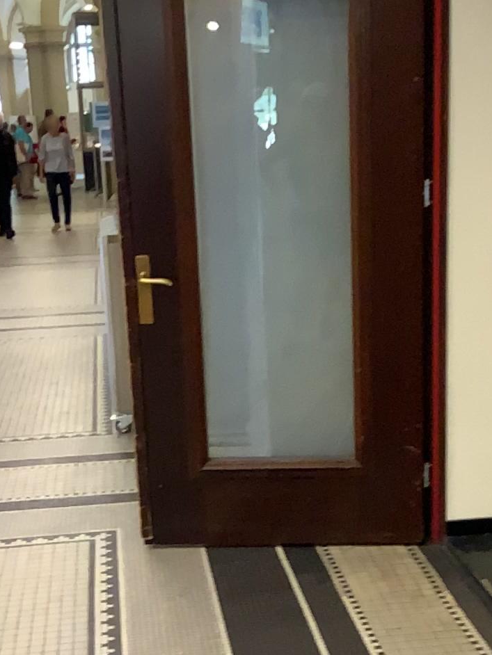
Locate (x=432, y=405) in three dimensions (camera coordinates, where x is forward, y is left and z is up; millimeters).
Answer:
(3893, -657, -278)

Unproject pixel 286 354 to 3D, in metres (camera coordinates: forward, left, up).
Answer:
(4.12, -0.15, -0.10)

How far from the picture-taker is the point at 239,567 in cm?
381

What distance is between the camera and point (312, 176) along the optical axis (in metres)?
3.95

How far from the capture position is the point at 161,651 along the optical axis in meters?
3.21

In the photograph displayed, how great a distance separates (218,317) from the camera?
4087 mm

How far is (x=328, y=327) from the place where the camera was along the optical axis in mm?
4063

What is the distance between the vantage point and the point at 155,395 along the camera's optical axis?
3870mm

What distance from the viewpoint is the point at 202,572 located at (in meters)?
3.78

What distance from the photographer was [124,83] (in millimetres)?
3731

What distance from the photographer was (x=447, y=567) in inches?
151
